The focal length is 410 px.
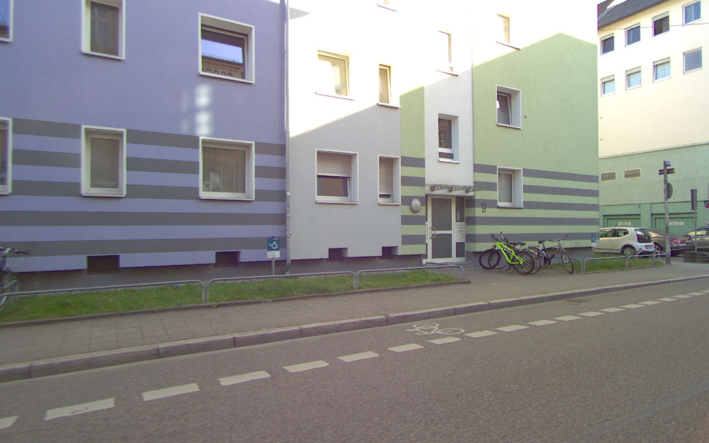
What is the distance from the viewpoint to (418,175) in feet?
40.8

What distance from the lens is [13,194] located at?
7.57 meters

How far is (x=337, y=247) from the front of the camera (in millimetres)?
11334

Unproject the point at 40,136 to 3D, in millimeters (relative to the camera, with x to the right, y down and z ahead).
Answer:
(-6047, -1579, 7777)

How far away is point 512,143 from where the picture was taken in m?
14.6

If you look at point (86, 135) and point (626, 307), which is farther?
point (86, 135)

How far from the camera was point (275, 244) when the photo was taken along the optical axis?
9615 millimetres

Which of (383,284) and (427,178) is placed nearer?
(383,284)

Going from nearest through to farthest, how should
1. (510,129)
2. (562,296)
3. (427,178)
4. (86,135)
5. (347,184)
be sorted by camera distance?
(86,135)
(562,296)
(347,184)
(427,178)
(510,129)

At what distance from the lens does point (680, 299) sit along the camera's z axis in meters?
8.48

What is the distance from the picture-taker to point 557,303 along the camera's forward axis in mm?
8287

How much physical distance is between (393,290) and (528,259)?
577cm

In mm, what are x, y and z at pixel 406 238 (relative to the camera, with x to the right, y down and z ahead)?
(1545, 491, 12174)

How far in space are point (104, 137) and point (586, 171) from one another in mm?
16938

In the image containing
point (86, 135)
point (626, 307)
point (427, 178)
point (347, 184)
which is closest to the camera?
point (626, 307)

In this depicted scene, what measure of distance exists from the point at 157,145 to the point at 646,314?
987 centimetres

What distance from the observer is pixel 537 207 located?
50.1ft

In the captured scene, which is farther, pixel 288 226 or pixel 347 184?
pixel 347 184

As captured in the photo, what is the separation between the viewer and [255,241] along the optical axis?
32.4 ft

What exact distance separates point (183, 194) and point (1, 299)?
3595mm

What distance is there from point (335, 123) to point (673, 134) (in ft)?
85.5

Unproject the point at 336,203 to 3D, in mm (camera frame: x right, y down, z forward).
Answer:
(-500, -464, 10990)

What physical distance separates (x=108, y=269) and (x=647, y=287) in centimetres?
1258
